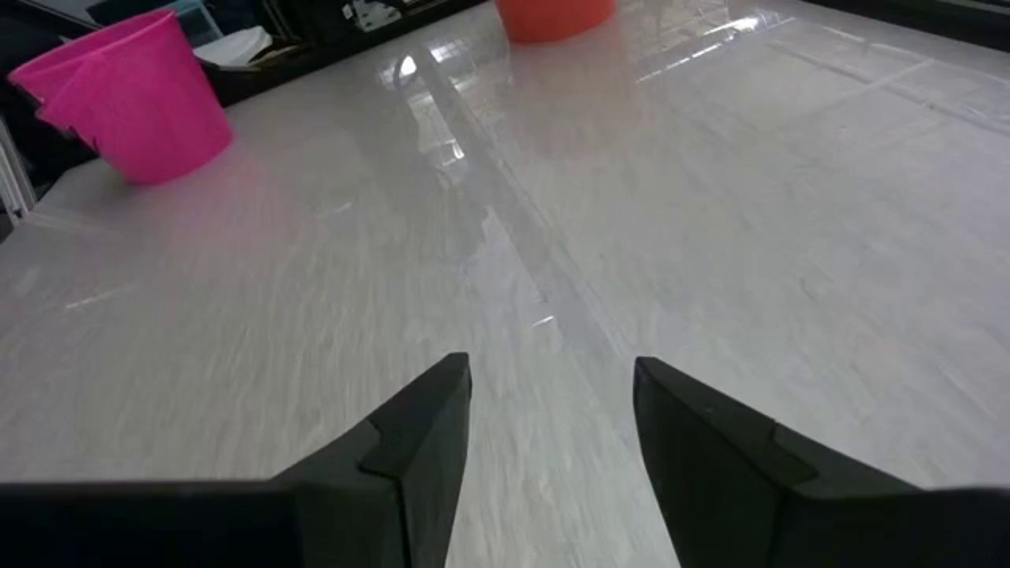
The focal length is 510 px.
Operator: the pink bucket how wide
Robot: Approx. 11.8 centimetres.
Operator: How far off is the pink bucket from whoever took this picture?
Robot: Approx. 42.0 centimetres.
